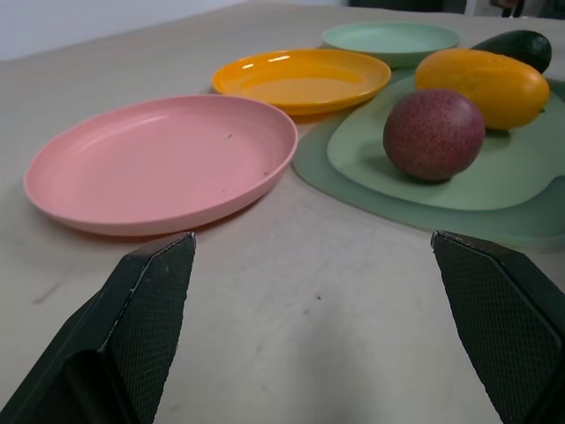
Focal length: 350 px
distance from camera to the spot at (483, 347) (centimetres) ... 7.6
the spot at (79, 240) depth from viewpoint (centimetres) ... 21.0
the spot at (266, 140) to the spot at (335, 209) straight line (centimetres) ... 9.7
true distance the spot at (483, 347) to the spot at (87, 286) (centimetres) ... 18.2
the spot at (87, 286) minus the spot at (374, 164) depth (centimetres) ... -7.2
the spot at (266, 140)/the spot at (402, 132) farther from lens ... spot at (266, 140)
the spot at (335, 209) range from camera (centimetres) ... 22.4
